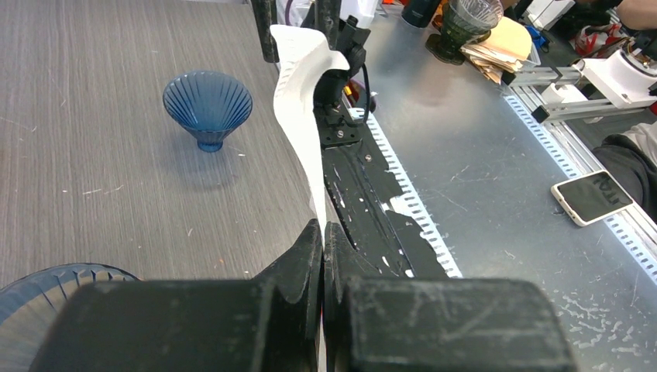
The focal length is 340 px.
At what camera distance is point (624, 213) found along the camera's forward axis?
0.598m

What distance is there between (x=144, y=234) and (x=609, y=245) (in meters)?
0.682

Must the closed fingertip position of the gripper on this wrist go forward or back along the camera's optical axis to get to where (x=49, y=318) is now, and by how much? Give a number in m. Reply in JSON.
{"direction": "forward", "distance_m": 0.050}

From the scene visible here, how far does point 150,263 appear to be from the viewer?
1.113 feet

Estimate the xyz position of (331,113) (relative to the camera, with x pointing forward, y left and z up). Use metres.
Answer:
(0.515, -0.006, 0.115)

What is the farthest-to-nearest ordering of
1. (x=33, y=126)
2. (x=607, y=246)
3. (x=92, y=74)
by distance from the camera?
(x=607, y=246) → (x=92, y=74) → (x=33, y=126)

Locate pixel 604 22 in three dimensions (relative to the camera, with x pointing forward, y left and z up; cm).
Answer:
(273.1, -227.8, 136.2)

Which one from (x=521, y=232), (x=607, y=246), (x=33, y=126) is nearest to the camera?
(x=33, y=126)

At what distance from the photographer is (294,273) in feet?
0.285

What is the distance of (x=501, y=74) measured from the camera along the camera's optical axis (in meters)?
0.721

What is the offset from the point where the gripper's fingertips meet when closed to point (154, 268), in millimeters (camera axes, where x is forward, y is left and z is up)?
(188, 174, -64)

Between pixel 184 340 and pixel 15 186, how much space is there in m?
0.440

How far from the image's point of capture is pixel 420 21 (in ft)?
2.449

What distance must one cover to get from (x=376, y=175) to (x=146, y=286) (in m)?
0.460

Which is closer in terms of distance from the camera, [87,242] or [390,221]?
[87,242]

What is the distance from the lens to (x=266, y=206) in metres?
0.412

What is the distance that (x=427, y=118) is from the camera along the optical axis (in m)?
0.592

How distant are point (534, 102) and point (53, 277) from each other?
844 mm

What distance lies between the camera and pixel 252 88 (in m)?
0.517

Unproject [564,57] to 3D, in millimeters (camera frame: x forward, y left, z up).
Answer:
(2652, -1892, 1045)

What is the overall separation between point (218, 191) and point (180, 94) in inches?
4.70

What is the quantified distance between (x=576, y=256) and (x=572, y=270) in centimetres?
2.9

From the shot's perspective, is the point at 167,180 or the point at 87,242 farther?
the point at 167,180

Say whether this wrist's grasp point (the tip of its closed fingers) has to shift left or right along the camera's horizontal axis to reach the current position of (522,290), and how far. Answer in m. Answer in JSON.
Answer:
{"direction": "right", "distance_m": 0.023}

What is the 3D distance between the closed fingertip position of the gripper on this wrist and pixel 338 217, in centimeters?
28.3

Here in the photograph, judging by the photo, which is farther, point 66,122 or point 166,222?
point 66,122

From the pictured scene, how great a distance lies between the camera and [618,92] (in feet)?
2.501
